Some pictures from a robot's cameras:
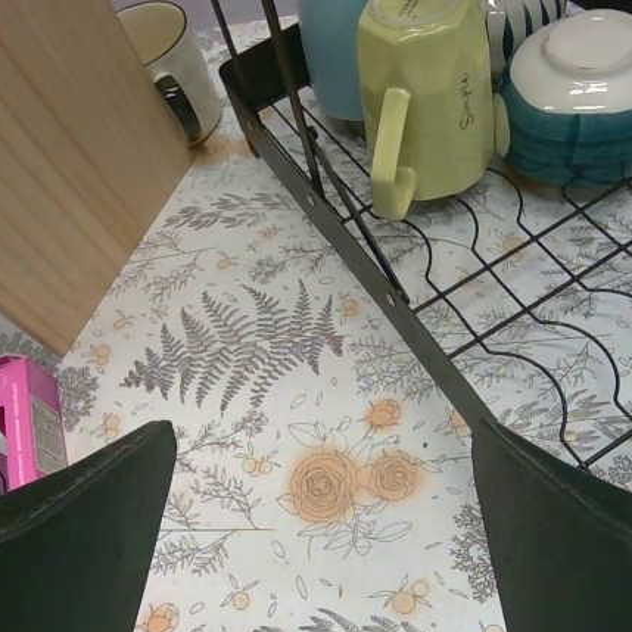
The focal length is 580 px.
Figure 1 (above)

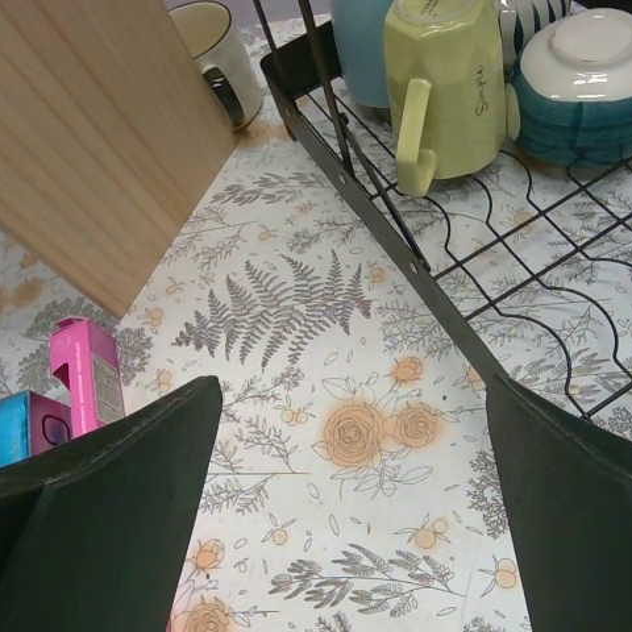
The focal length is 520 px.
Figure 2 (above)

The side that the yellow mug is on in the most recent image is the right.
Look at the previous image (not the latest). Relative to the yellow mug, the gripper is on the left.
